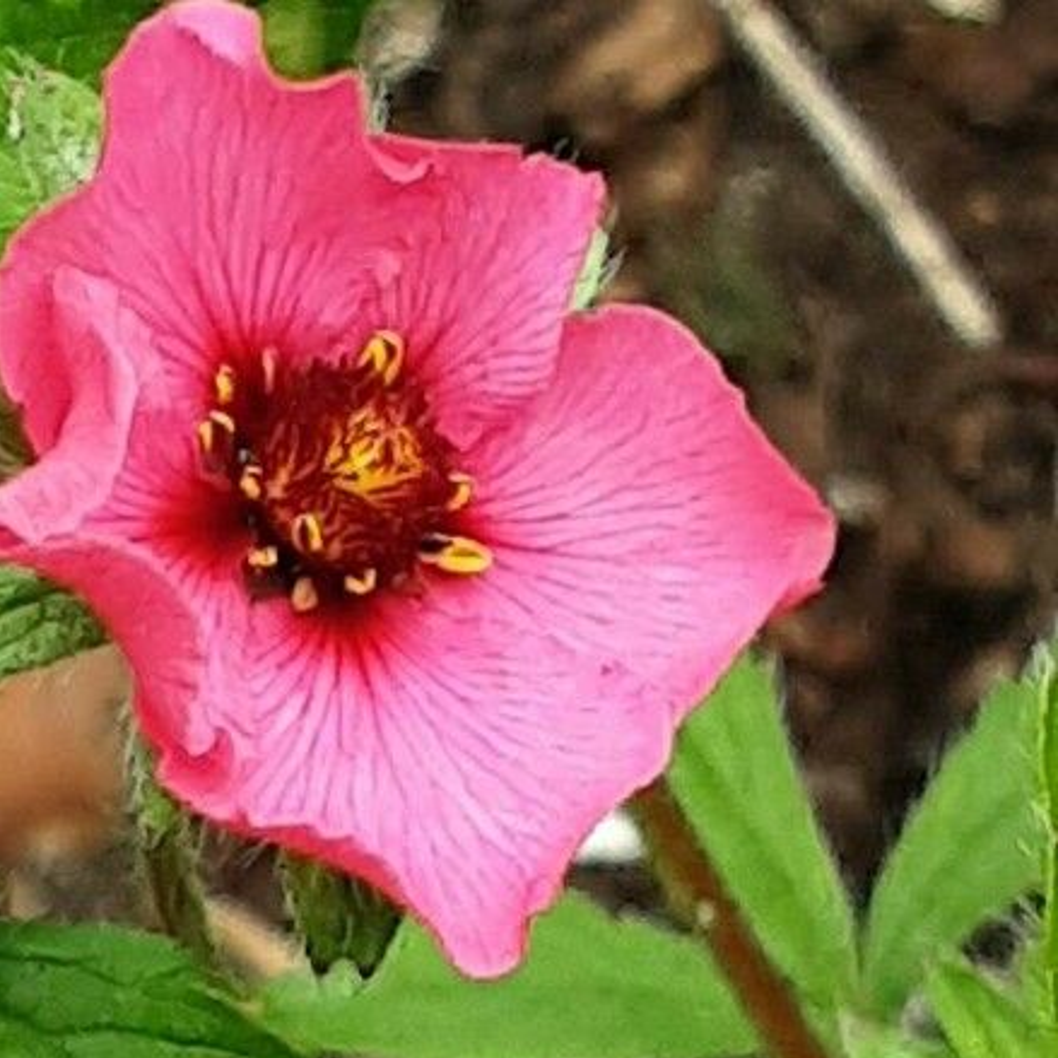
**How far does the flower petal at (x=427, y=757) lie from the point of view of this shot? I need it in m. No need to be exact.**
0.15 meters

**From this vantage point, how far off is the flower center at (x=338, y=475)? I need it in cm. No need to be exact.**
15 centimeters

